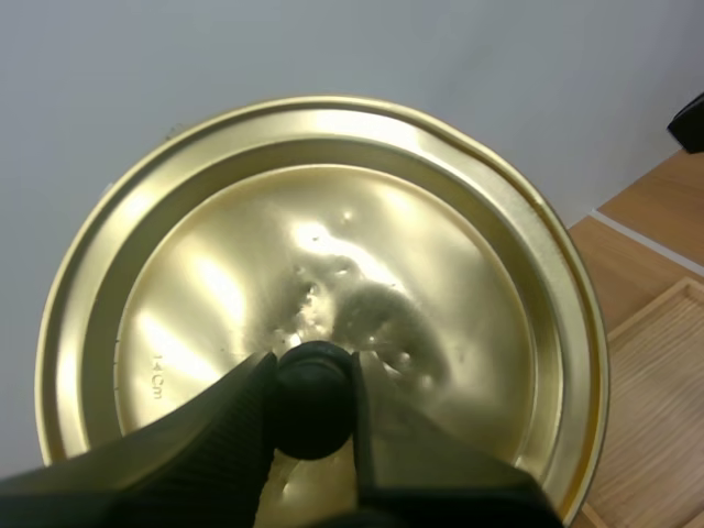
Relative to the camera, the lid located at 440,275 sits at a depth of 14.0 centimetres.
The camera is separated from the point at 615,37 by 43.0 centimetres.
Of the point at 611,481 and the point at 538,289, the shallower in depth is the point at 538,289.
Measured from the camera, the closer of the point at 361,219 and the point at 536,52 is the point at 361,219.
The depth of the point at 618,384 is 43.3 centimetres.
